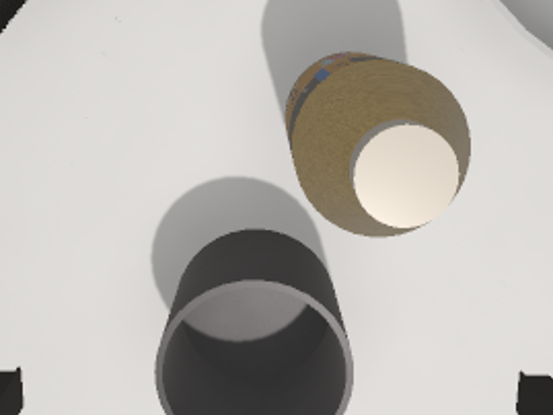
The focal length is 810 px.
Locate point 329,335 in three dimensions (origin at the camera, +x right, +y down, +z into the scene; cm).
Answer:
(2.6, 6.2, 39.2)

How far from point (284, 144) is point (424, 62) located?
0.076m

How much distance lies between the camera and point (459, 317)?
1.342ft

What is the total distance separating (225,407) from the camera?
0.372 m

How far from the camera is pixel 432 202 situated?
0.234 meters

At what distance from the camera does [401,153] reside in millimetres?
231

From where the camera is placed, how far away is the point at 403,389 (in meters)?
0.417

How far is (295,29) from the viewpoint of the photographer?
0.377 metres

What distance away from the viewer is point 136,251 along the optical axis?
399 millimetres

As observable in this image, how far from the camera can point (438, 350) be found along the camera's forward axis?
0.413 meters

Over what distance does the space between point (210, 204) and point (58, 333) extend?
0.337 feet

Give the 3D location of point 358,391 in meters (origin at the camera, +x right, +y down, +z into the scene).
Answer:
(0.042, 0.095, 0.417)
